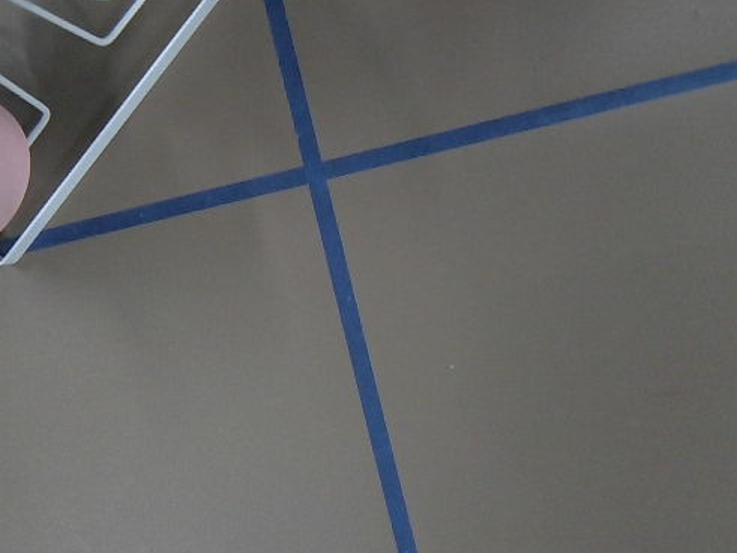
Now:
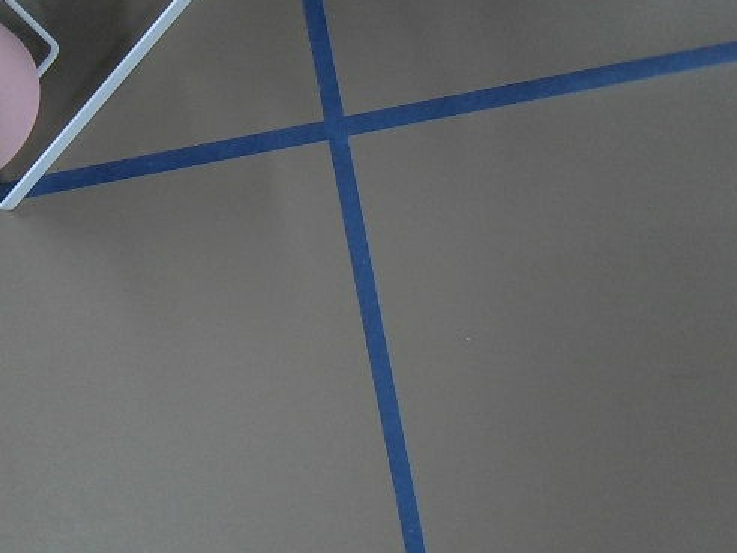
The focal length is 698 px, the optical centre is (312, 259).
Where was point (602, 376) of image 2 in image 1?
[585, 401]
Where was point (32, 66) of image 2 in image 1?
[21, 137]
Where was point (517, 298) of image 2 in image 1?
[497, 328]
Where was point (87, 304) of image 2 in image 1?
[88, 351]
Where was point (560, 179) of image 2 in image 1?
[533, 211]
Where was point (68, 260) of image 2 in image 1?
[69, 311]
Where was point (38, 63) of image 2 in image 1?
[28, 132]
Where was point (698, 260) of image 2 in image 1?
[674, 284]
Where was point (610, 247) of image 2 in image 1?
[586, 275]
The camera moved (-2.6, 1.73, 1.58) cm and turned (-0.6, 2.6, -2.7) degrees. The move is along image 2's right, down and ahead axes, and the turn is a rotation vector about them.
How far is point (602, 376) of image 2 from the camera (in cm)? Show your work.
Match in image 1: (585, 401)
Lens distortion: small
Without the rotation = (585, 401) rotated by (0.6, -2.6, 2.7) degrees = (542, 403)
Disparity in x = 542 − 602 = -60 px
Pixels from centre = 542 − 312 = 230 px
Depth = (focal length × move right − pixels from centre × move ahead) ÷ disparity = (698 × (-2.6) − 230 × 1.58) ÷ (-60) = (-1814.8 − 363.4) ÷ (-60) = -2178.2 ÷ (-60) = 36.3 cm
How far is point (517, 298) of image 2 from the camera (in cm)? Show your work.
Match in image 1: (497, 328)
Lens distortion: small
Without the rotation = (497, 328) rotated by (0.6, -2.6, 2.7) degrees = (460, 328)
Disparity in x = 460 − 517 = -57 px
Pixels from centre = 460 − 312 = 148 px
Depth = (focal length × move right − pixels from centre × move ahead) ÷ disparity = (698 × (-2.6) − 148 × 1.58) ÷ (-57) = (-1814.8 − 233.84) ÷ (-57) = -2048.64 ÷ (-57) = 35.9 cm
